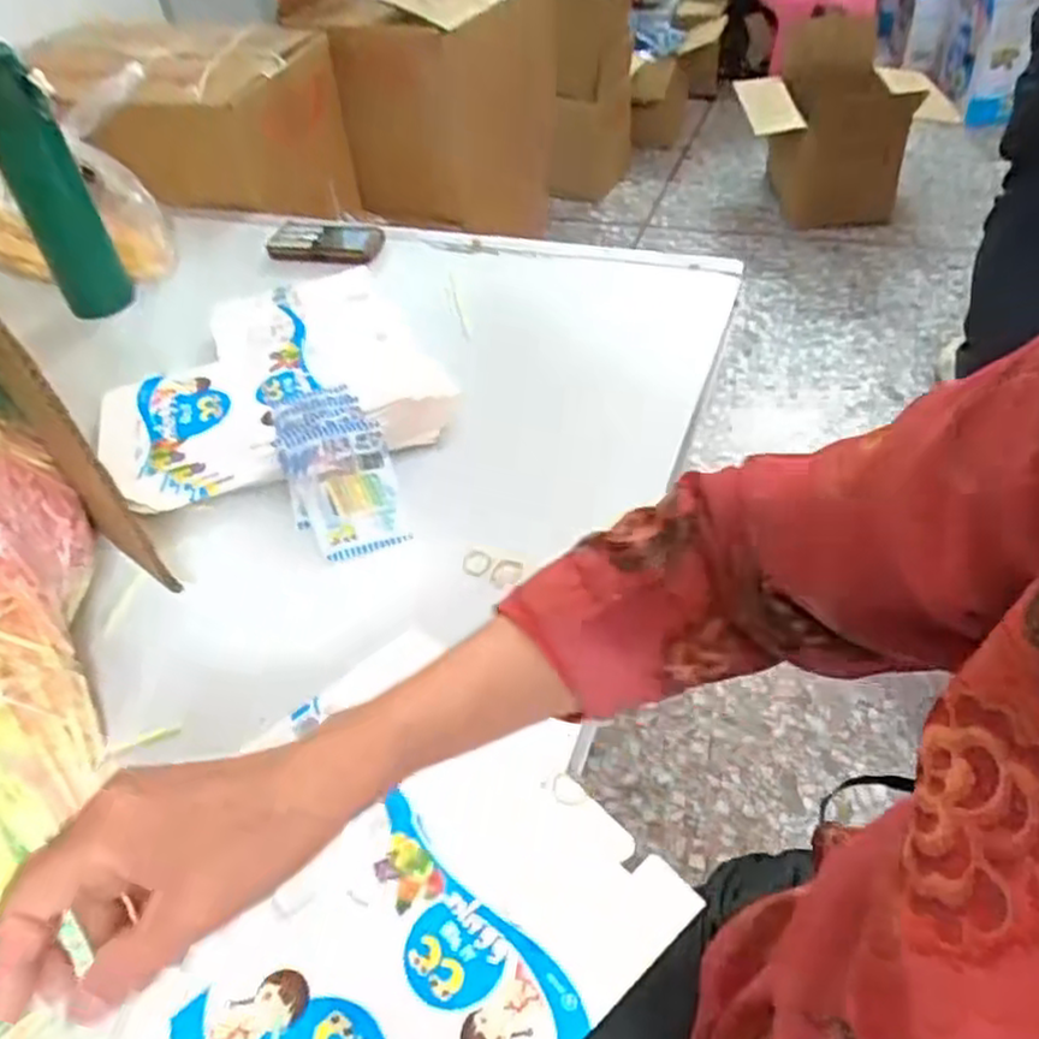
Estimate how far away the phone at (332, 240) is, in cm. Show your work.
Edge pixels: (267, 238), (383, 246)
True size parallel to the image plane ≈ 12.8 cm
Apparent size = √((383 - 267)² + (246 - 238)²) = 116 px
Focal length ≈ 840 px
Depth = focal length × true size / apparent size = 840 × 12.8 / 116 = 92.7 cm
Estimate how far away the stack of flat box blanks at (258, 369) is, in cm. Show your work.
Edge pixels: (97, 455), (442, 367)
True size parallel to the image plane ≈ 31.9 cm
Apparent size = √((442 - 97)² + (455 - 367)²) = 356 px
Depth = focal length × true size / apparent size = 840 × 31.9 / 356 = 75.3 cm
